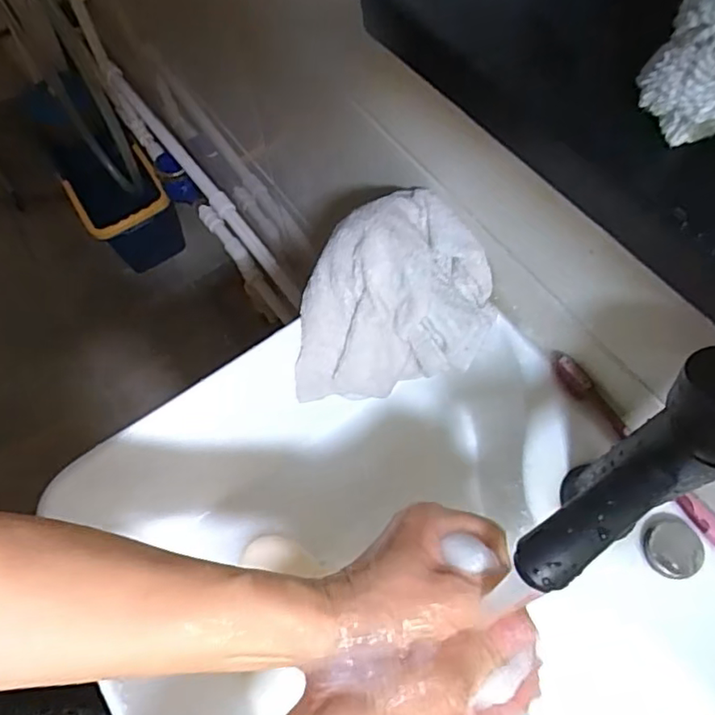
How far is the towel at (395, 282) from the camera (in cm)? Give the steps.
Edge pixels: (386, 195), (386, 396)
Physical size ≈ 15.9 cm
Apparent size = 396 - 195 = 201 px
Focal length ≈ 600 px
Distance from the camera = focal length × physical size / apparent size = 600 × 15.9 / 201 = 47.5 cm
